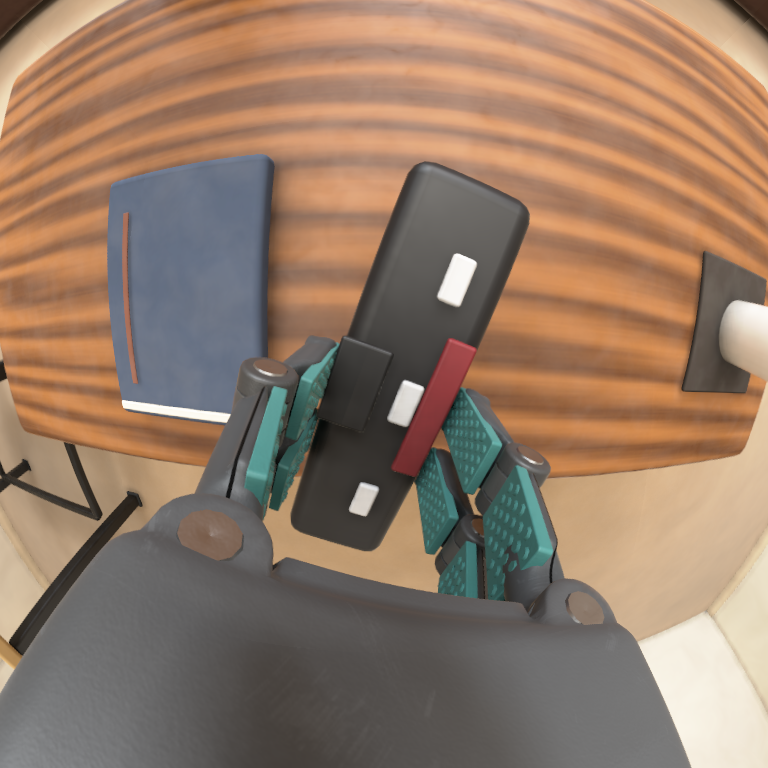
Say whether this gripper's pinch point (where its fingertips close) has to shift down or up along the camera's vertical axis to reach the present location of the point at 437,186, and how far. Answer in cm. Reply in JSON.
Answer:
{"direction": "up", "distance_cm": 8.9}

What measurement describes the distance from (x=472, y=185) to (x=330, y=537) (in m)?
0.167

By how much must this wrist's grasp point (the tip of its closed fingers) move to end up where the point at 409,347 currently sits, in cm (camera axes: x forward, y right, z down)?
(-0.3, 1.1, -3.4)

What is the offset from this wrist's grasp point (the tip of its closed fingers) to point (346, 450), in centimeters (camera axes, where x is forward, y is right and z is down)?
(1.2, -1.4, 0.7)

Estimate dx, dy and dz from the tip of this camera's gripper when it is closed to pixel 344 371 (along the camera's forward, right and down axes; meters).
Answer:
(-0.003, -0.013, -0.025)

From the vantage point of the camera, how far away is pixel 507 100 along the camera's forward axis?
0.229 meters

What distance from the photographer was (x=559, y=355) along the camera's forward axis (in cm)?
31.3

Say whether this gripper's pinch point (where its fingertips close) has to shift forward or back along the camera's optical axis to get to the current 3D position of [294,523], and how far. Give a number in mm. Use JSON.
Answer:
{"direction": "forward", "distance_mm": 29}

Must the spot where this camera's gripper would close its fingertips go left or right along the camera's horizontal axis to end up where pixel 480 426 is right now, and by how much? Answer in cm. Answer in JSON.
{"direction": "right", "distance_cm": 3.3}

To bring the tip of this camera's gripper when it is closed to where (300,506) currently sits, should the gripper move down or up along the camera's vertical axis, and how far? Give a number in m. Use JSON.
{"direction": "down", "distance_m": 0.038}

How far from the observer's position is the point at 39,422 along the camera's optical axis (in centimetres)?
36.4

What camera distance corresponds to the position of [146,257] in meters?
0.259

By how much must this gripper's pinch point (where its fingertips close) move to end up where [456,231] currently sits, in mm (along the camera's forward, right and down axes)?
(-18, 27, -74)

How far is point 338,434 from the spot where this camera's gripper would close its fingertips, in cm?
2.0

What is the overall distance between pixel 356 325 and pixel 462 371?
0.043 meters

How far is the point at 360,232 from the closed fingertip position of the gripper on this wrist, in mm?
217

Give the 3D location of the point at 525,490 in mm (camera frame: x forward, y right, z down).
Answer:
(74, 34, 25)

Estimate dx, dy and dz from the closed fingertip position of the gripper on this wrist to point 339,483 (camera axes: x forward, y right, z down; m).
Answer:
(0.018, -0.018, 0.023)

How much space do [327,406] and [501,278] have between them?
8.1cm

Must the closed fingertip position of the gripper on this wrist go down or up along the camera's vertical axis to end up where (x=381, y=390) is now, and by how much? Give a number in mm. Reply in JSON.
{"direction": "up", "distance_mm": 18}
